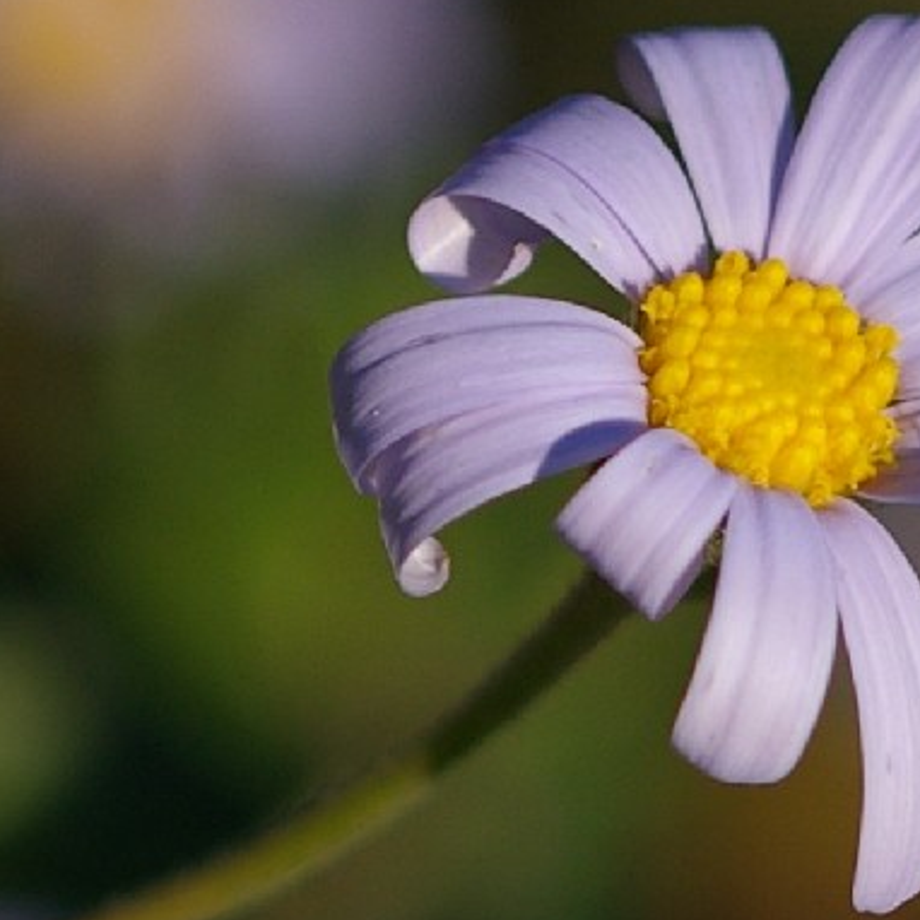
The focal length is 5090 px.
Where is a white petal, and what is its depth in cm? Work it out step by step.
Pixel: (897, 714)
Opposite edges: (858, 506), (916, 892)
Apparent size = √((916 - 858)² + (892 - 506)²) = 390 px
Real size ≈ 1.2 cm
Depth = focal length · real size / apparent size = 5090 · 1.2 / 390 = 15.7 cm
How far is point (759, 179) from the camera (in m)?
0.166
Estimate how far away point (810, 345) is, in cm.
16.3
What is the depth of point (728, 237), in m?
0.166
